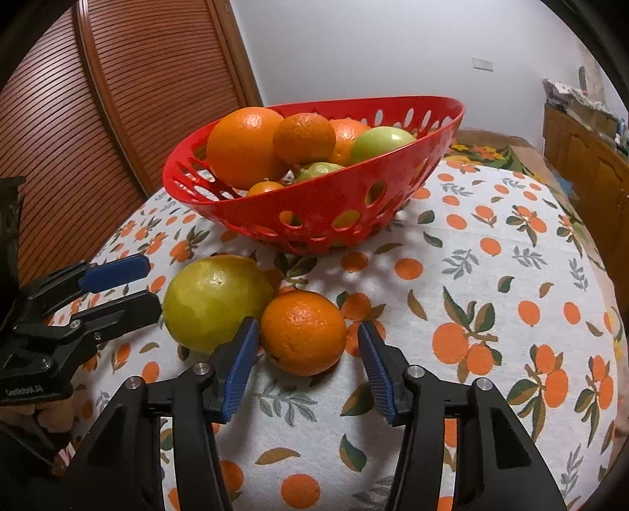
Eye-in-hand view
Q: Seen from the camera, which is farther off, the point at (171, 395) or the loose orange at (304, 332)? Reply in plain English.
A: The more distant is the loose orange at (304, 332).
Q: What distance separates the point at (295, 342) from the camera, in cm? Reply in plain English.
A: Somewhere near 10.5 cm.
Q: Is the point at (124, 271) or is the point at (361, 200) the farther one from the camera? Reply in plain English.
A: The point at (124, 271) sits farther back.
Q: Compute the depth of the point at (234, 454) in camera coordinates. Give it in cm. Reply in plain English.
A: Roughly 9.9 cm from the viewpoint.
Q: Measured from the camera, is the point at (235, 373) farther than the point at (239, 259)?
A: No
